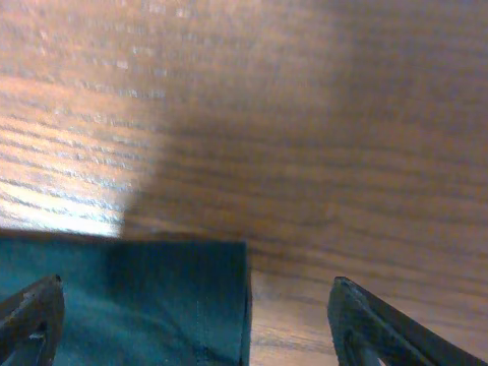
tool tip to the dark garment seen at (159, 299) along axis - 1 inch
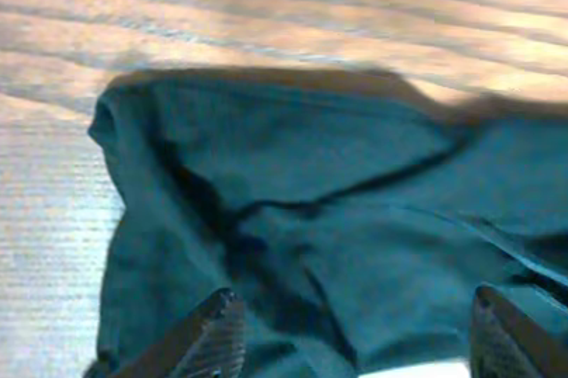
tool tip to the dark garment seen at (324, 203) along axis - 4 inches
